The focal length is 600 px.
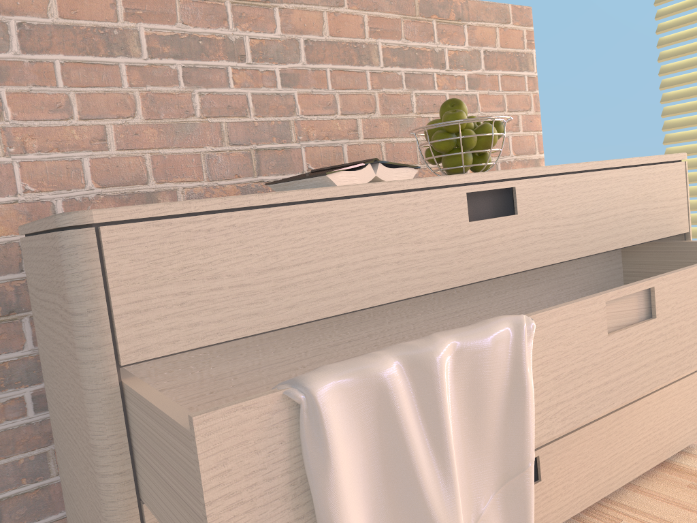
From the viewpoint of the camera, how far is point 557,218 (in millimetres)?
990

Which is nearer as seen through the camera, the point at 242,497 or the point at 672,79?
the point at 242,497

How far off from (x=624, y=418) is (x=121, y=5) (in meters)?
1.16

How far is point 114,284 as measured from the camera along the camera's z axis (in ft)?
1.99

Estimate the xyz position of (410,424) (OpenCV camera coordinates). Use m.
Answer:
(0.05, 0.14, 0.53)

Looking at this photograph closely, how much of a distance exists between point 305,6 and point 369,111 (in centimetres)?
25

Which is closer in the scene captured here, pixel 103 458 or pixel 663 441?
pixel 103 458

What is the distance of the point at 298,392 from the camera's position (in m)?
0.48

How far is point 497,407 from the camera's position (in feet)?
1.98

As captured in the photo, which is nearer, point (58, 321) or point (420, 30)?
point (58, 321)

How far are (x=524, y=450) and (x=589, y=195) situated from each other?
0.57 metres

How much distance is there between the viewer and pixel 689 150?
279 cm

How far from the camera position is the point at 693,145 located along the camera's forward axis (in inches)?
110

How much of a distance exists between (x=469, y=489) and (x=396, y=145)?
3.04ft

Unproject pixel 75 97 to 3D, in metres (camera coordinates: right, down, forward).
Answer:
(-0.45, -0.27, 1.00)

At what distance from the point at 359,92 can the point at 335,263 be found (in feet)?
2.23

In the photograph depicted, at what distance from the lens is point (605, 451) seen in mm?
1075

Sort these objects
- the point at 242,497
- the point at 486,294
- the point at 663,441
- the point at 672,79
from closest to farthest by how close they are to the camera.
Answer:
the point at 242,497 → the point at 486,294 → the point at 663,441 → the point at 672,79

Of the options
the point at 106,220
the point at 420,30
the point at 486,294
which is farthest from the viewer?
the point at 420,30

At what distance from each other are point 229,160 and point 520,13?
940 millimetres

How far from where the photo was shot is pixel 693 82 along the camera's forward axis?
8.96 ft

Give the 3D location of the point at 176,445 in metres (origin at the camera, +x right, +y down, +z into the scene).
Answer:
(-0.14, 0.15, 0.48)

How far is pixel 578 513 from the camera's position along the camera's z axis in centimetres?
103
